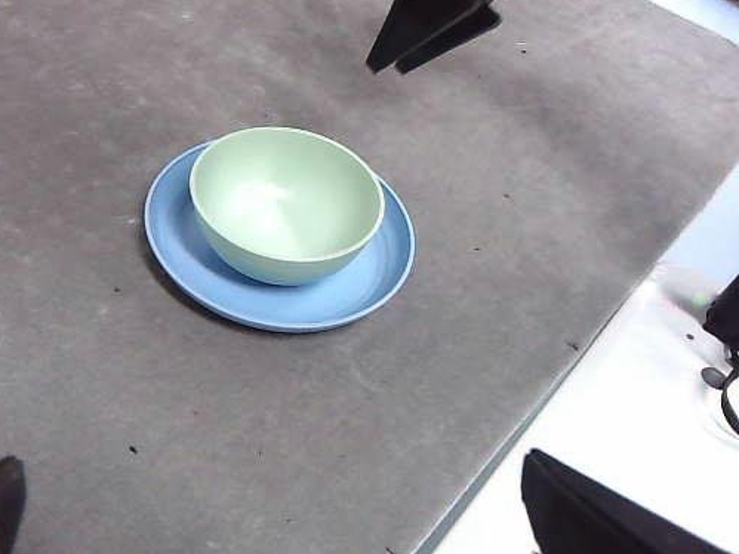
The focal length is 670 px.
Q: Follow the gripper's pointing line: does it get within 0.7 inches of the bowl at 286,203?
A: No
Q: How far must the end effector move forward until its tips are level with the bowl at 286,203? Measure in inches. Answer in a sentence.
A: The remaining forward travel before the fingers are even with the bowl at 286,203 is 16.4 inches.
